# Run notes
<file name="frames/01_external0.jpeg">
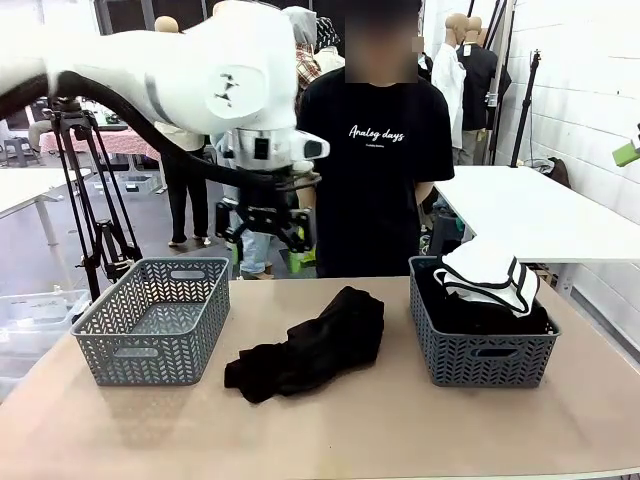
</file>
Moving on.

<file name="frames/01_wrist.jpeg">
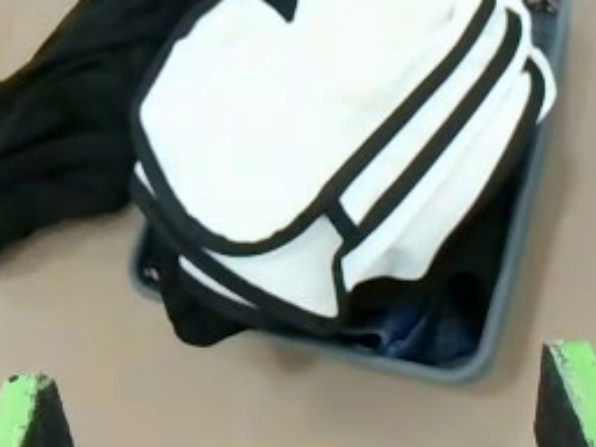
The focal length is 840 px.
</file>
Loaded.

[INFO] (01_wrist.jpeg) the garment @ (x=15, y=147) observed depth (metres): 0.647
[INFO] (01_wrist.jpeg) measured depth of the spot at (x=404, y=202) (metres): 0.399
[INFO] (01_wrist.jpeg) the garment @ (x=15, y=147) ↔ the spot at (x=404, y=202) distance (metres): 0.375
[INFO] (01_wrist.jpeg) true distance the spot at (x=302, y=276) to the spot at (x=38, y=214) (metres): 0.326
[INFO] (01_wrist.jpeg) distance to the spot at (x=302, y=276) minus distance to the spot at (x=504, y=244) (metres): -0.066
